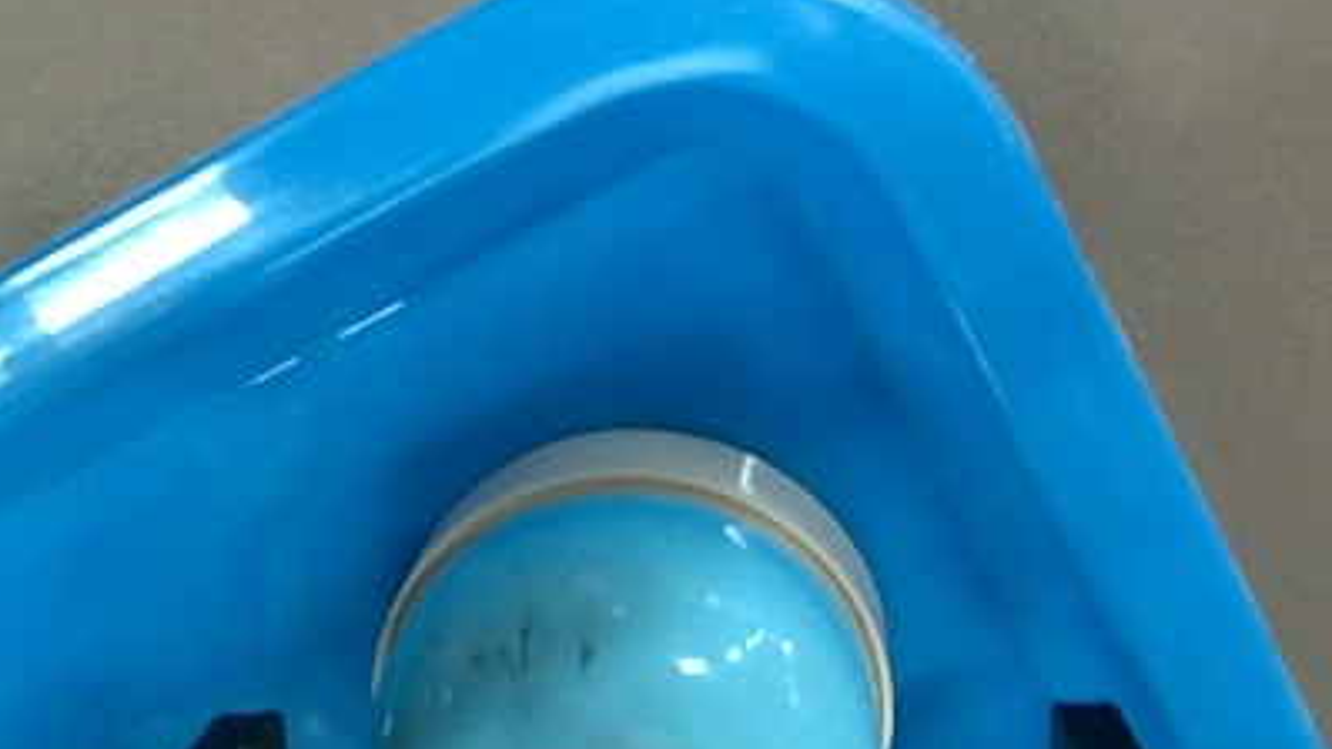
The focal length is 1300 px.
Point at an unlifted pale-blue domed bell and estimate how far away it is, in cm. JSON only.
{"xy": [630, 703], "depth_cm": 13.3}
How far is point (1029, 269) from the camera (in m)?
0.130
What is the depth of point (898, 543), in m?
0.167
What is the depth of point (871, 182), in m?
0.131
